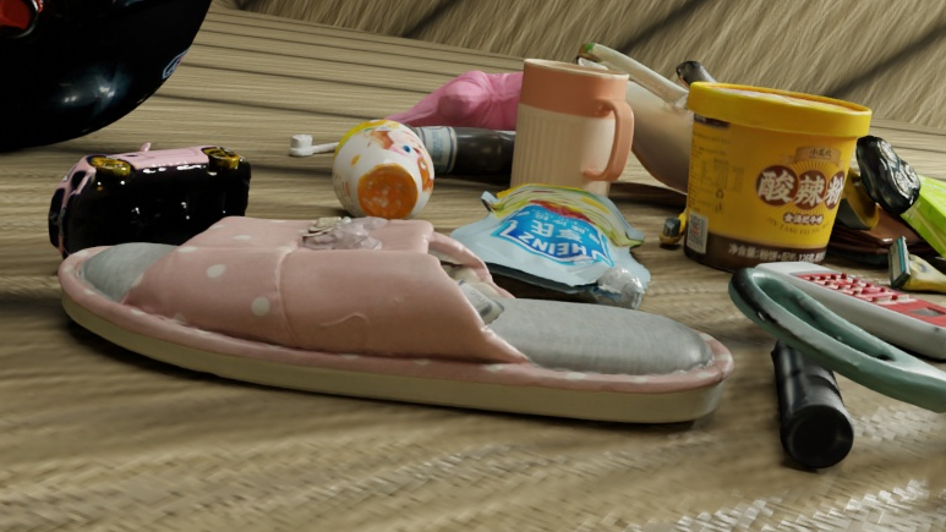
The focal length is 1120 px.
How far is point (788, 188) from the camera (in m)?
0.688
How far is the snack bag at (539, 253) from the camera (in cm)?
64.9
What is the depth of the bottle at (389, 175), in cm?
69.7
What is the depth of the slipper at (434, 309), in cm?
45.3
